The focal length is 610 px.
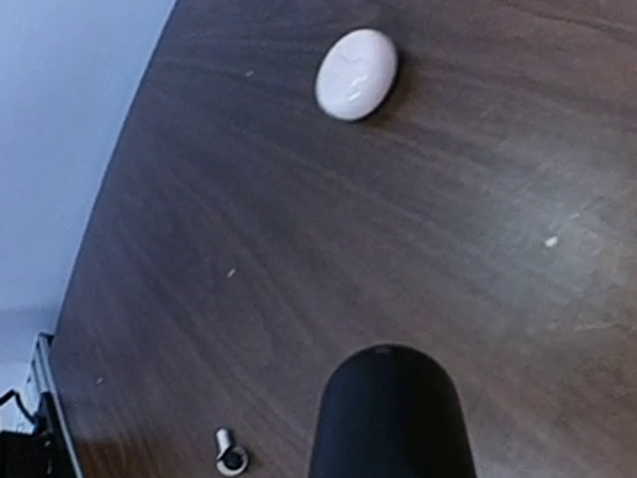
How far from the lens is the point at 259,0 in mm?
464

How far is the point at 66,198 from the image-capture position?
71.0 centimetres

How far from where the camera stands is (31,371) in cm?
75.6

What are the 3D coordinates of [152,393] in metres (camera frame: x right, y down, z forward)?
(-0.127, 0.116, 0.440)

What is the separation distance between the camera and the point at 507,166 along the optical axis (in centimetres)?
23.3

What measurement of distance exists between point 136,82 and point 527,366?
63.1 cm

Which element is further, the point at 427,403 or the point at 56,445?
the point at 56,445

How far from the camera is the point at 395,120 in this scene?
0.294 metres

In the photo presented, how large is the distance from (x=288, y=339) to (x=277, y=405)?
1.41 inches

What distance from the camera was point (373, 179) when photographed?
0.295 metres

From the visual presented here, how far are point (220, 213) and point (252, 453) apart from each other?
16.7 cm

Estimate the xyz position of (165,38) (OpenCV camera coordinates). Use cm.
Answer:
(-17.4, -22.2, 63.9)

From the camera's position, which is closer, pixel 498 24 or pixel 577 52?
pixel 577 52

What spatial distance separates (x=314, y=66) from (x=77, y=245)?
0.495 m

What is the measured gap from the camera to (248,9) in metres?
0.474

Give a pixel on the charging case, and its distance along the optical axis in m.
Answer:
[357, 75], 0.296 m

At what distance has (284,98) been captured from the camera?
38.6 cm

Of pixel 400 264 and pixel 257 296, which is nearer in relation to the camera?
pixel 400 264
